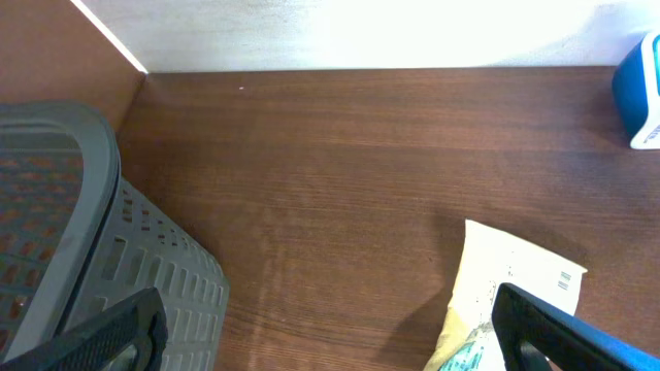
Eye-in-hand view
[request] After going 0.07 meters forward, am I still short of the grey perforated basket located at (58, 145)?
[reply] Yes.
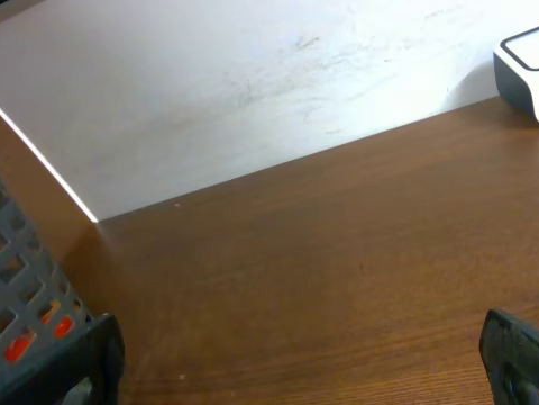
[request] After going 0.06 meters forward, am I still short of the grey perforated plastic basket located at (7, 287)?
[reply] Yes.
